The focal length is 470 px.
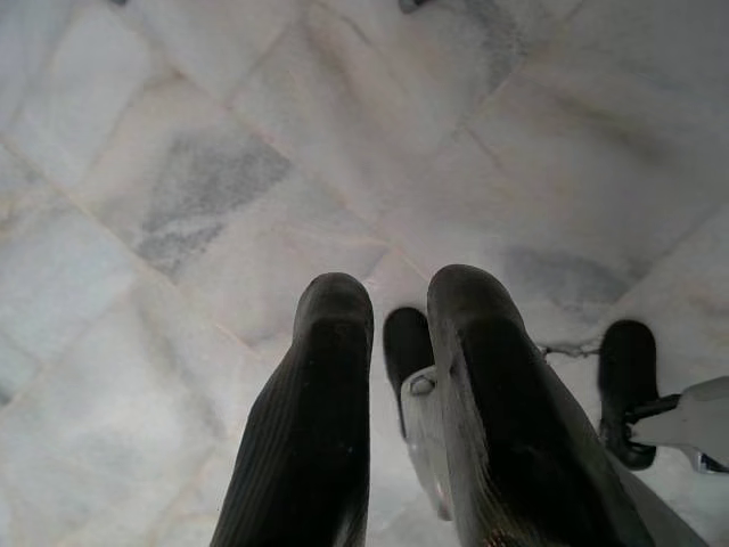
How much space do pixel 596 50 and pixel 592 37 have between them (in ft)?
0.063

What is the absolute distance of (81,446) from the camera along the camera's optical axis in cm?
69.8

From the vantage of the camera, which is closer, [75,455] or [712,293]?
[712,293]

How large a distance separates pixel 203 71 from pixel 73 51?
0.672 ft

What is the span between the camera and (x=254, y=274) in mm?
667

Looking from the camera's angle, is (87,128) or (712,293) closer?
(712,293)

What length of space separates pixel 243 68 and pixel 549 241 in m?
0.495

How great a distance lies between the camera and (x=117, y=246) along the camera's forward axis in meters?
0.686

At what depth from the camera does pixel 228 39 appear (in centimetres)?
66.6

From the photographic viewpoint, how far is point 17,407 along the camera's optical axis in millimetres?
707

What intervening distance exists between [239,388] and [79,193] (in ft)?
1.238

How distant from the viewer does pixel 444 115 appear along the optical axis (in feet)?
2.105

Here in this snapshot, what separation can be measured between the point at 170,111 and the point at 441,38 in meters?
0.402

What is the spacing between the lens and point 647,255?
2.043 ft

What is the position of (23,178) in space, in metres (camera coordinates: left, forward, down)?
(0.521, 0.698, -0.141)

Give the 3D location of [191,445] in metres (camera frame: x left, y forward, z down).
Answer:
(0.259, 0.680, 0.255)

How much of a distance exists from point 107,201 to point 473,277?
72.8 cm

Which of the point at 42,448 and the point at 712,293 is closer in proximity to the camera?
the point at 712,293

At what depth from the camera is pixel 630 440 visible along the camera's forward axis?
1.791 feet

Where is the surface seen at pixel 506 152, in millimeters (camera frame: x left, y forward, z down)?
(-189, 635, -164)

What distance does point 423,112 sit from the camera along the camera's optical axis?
644 mm
